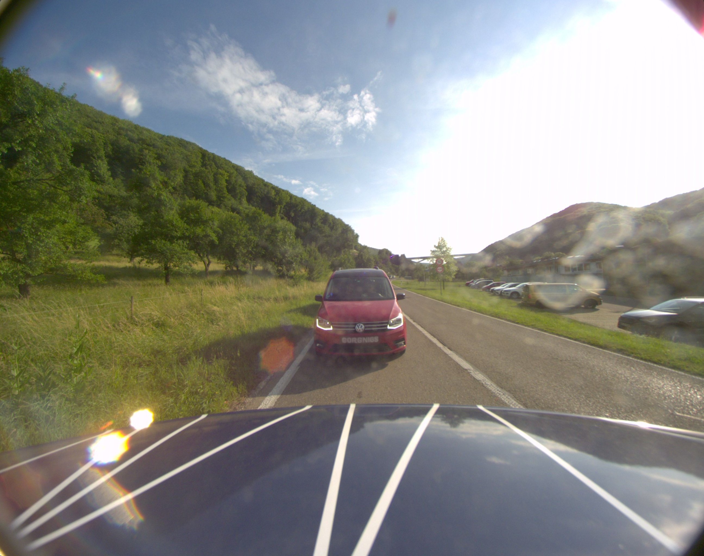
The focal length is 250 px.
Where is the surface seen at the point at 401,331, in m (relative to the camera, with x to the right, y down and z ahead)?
(0.87, 0.92, 4.49)

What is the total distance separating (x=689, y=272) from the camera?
19379 mm

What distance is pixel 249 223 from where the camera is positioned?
2727cm

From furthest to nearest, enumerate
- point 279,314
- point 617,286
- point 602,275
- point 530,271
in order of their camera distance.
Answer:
point 530,271
point 602,275
point 617,286
point 279,314

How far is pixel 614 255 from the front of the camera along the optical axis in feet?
97.8

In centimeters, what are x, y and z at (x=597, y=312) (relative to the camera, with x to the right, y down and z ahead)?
(1714, 219, 1737)

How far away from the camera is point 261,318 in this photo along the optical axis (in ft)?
30.1

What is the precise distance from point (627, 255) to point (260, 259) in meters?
41.0

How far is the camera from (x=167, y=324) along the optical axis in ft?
27.6

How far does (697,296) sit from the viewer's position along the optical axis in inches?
797

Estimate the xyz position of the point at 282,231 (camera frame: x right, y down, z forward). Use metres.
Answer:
(-8.14, -5.62, 28.16)

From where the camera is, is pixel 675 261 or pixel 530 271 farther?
pixel 530 271

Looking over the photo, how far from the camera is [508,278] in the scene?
236 feet

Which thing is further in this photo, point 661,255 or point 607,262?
point 607,262

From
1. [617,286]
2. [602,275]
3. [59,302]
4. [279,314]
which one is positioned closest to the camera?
[279,314]

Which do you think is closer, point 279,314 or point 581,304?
point 279,314

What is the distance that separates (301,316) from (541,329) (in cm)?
806

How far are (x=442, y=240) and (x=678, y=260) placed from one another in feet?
73.1

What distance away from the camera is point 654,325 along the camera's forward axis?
9.51 metres

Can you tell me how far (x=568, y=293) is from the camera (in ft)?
61.3

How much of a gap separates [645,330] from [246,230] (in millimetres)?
29275

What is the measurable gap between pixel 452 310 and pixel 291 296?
10.0 metres

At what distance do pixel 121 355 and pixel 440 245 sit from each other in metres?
37.3
